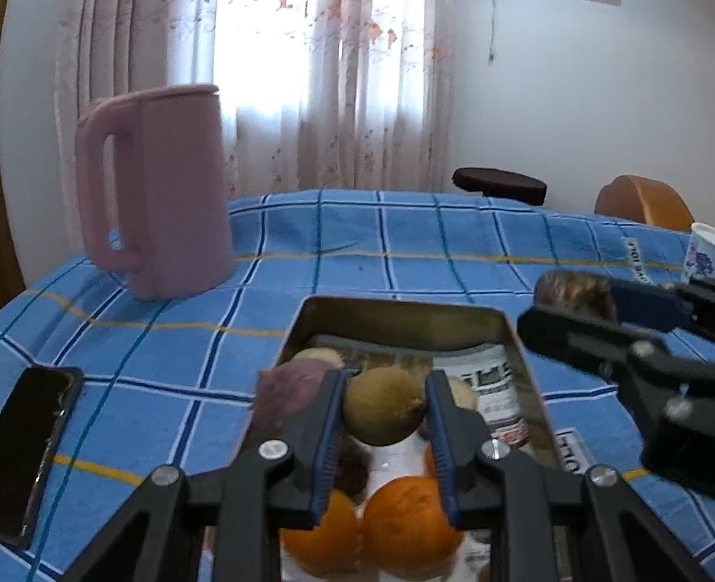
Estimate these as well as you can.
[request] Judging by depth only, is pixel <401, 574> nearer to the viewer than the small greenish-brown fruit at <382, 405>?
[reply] Nope.
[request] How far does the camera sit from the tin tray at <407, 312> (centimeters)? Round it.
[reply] The depth is 26 cm.
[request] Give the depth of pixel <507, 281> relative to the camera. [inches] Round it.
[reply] Estimated at 15 in.
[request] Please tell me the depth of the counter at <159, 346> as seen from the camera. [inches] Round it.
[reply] 11 in from the camera.
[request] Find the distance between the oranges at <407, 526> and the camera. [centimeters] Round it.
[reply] That's 12 cm.
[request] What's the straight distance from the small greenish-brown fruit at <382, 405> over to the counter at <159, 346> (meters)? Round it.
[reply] The distance is about 0.24 m.
